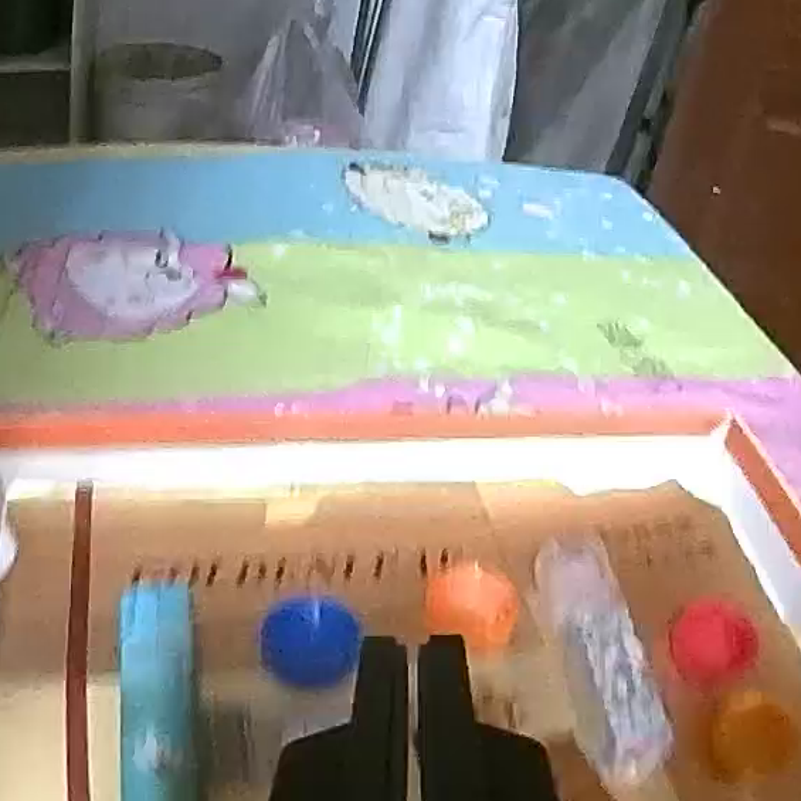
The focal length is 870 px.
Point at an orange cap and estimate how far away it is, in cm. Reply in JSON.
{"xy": [474, 601], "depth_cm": 27.3}
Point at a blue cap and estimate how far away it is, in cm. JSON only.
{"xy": [308, 640], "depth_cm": 24.8}
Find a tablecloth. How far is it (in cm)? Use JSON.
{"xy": [287, 297], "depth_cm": 41.7}
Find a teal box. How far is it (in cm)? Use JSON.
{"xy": [159, 729], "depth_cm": 21.6}
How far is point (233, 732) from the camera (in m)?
0.233
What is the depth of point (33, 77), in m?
1.428
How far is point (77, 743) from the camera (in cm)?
21.9
